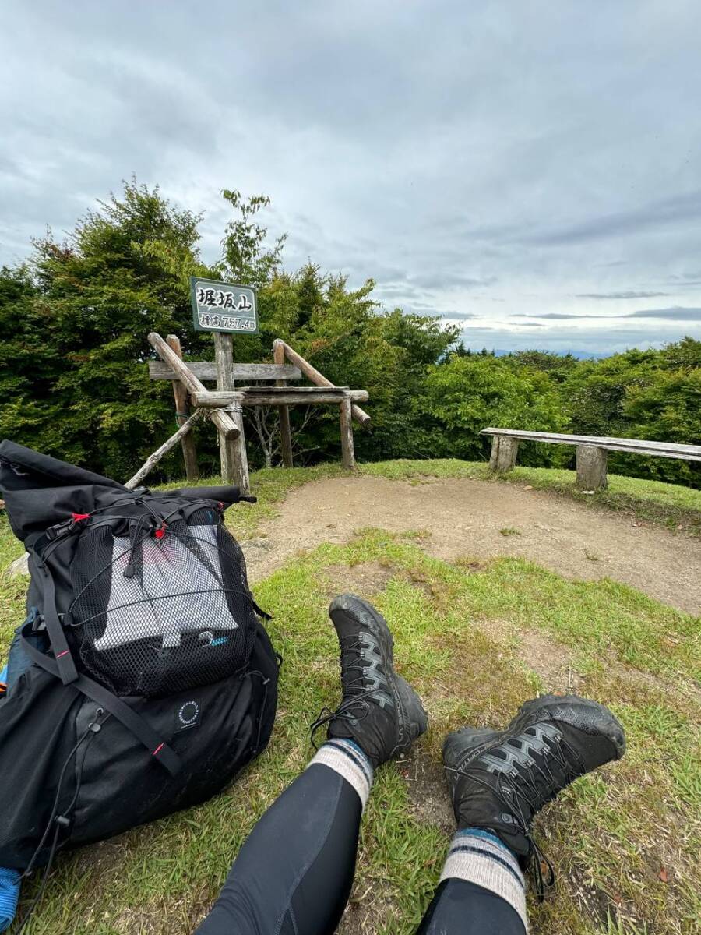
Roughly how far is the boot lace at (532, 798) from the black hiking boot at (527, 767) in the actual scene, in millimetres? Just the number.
33
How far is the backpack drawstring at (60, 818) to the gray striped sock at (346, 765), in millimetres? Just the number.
337
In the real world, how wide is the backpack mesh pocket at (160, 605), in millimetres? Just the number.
243
